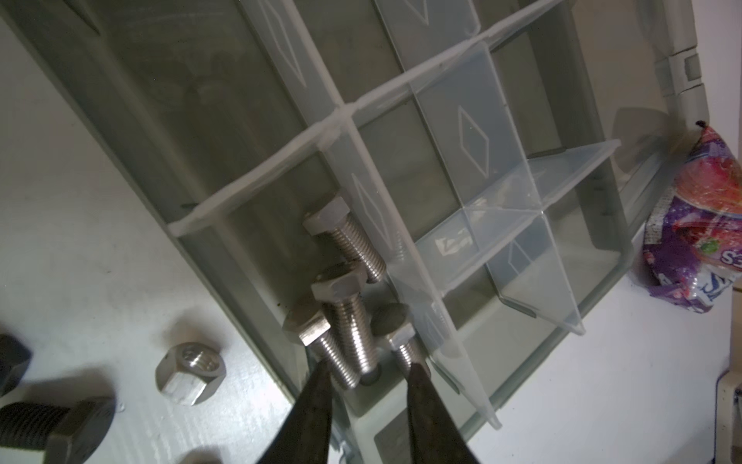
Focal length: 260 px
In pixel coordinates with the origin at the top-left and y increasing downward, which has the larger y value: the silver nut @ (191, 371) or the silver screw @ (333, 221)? the silver nut
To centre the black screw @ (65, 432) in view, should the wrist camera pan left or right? left
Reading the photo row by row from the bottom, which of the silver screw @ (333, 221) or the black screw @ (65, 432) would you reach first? the black screw
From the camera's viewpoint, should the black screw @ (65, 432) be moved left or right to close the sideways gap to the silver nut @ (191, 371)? right
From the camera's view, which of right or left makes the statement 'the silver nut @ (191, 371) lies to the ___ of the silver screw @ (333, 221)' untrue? right
